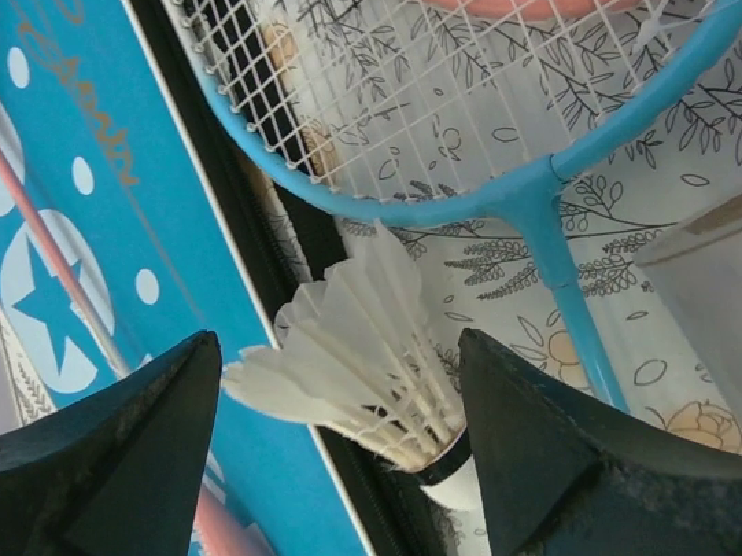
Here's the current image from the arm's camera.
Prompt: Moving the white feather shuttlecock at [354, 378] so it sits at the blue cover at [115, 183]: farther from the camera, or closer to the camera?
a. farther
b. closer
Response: a. farther

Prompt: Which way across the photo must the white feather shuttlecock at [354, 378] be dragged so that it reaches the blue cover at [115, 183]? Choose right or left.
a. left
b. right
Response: a. left

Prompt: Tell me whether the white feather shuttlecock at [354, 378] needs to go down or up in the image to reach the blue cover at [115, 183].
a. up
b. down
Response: a. up

